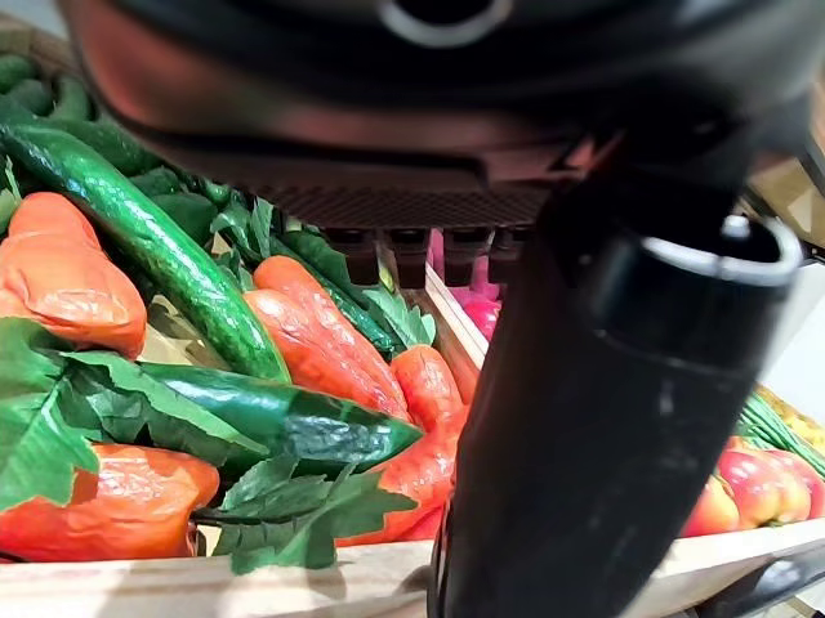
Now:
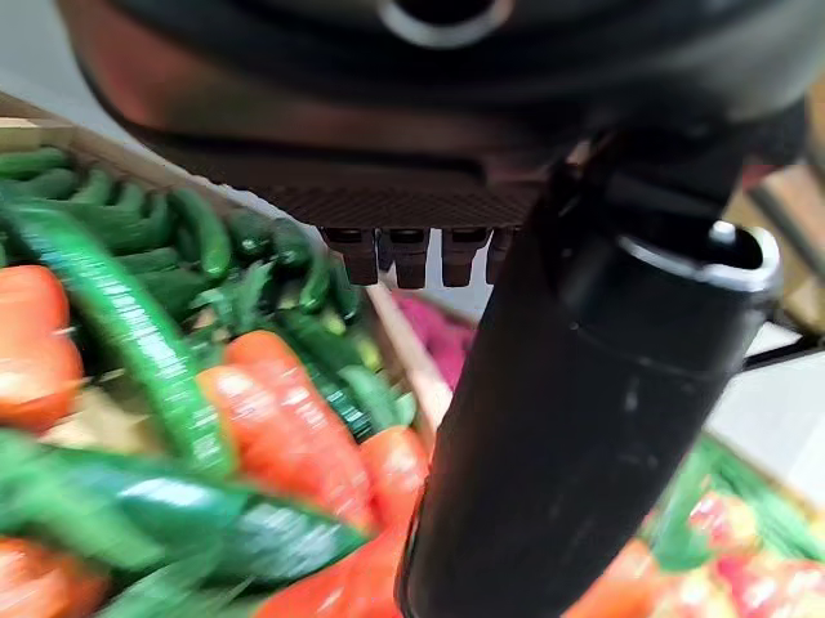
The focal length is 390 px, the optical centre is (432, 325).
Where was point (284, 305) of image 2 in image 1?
[292, 227]
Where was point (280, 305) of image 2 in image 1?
[289, 227]
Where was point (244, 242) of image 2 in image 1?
hidden
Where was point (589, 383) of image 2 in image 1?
on the gripper
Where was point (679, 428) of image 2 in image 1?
on the gripper
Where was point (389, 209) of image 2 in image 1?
on the gripper
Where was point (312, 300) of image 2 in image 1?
hidden
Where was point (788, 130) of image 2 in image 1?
on the gripper
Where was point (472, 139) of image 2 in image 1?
on the gripper
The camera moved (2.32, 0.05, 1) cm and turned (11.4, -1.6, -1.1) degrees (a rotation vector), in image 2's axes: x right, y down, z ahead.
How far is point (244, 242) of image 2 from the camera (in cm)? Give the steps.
Same point in image 1: hidden, so can't triangulate
Depth ≈ 40.9 cm
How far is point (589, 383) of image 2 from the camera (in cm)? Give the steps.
Same point in image 1: it moves with the camera, so can't triangulate
Depth ≈ 5.6 cm
